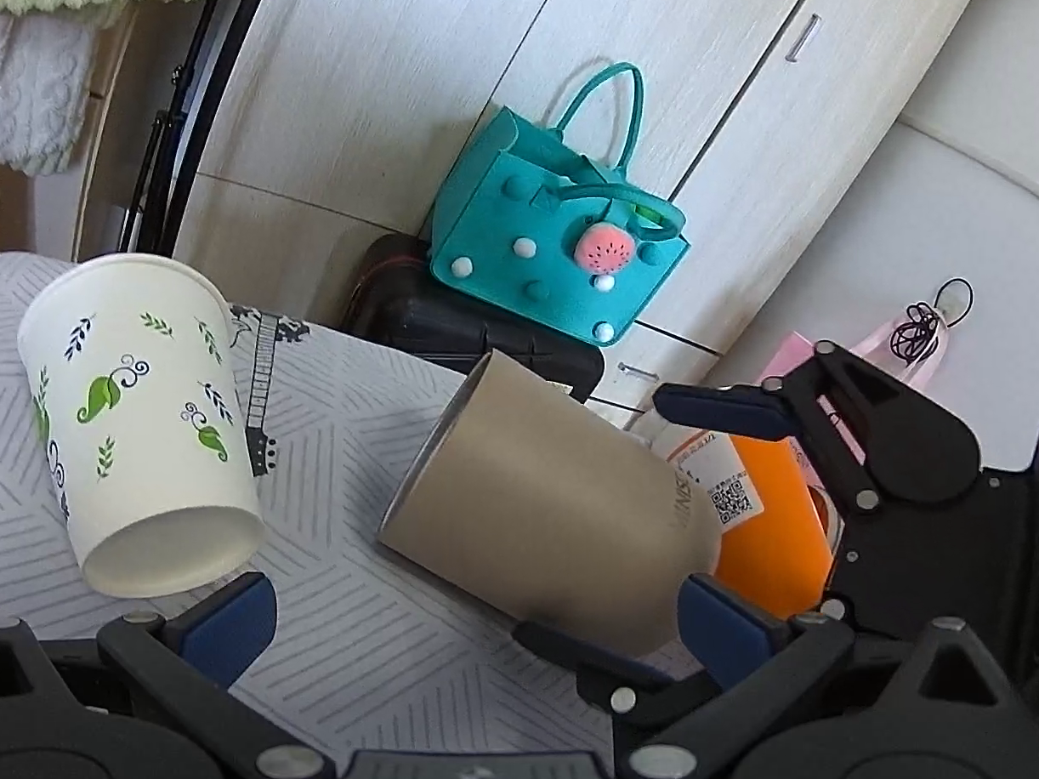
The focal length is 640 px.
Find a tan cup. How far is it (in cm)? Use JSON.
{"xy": [541, 501], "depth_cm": 18.1}
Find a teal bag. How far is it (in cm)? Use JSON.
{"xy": [549, 263], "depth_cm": 74.2}
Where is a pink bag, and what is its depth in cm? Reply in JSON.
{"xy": [898, 339], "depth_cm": 81.5}
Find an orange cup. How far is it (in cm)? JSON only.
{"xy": [770, 518], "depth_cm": 25.3}
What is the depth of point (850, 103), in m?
0.84
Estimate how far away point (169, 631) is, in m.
0.09
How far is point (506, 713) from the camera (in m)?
0.19
